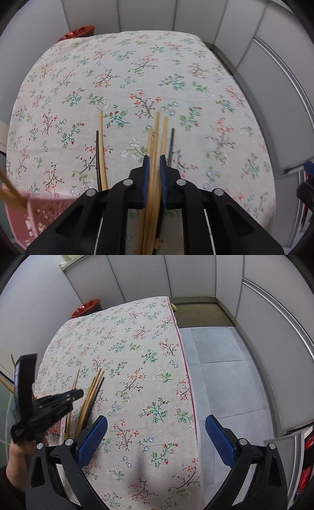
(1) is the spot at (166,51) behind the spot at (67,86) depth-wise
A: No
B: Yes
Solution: B
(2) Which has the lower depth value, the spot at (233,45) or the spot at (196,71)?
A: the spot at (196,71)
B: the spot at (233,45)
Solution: A
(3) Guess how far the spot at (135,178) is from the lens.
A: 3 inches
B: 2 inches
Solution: A
